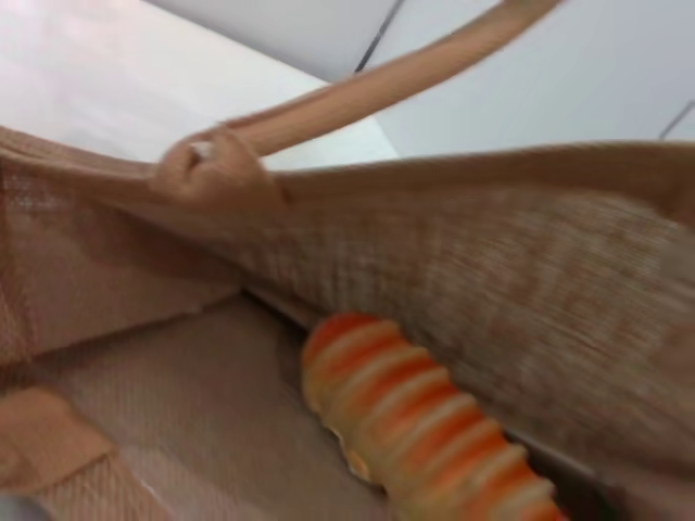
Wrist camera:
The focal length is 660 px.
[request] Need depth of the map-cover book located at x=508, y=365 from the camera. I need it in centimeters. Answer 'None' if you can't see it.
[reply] None
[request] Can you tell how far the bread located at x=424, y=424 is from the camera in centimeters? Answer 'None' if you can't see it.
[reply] 25.6 cm
